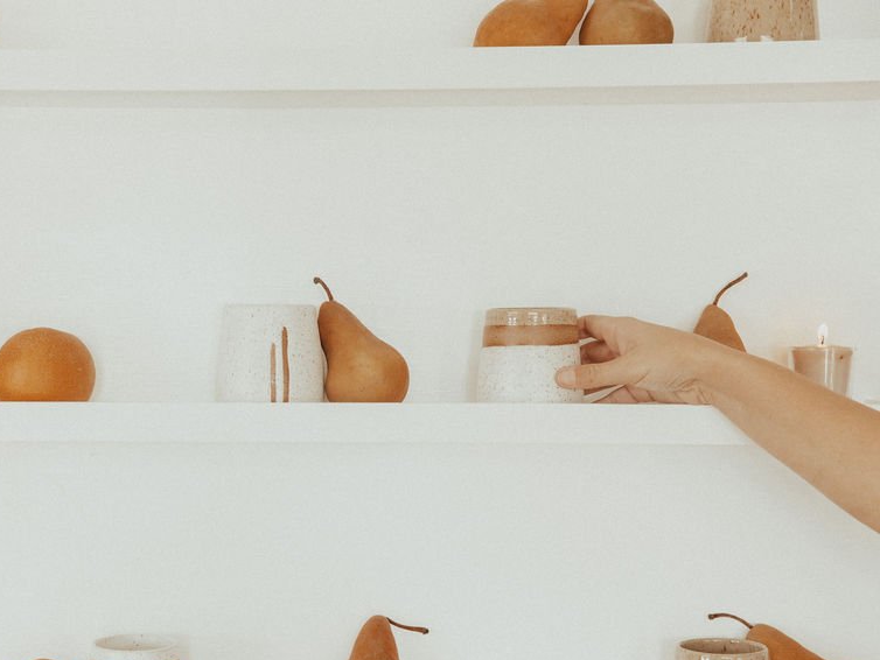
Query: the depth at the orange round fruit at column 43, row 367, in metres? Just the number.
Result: 1.4
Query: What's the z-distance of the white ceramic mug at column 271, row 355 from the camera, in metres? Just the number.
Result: 1.4
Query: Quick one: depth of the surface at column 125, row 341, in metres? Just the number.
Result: 1.5
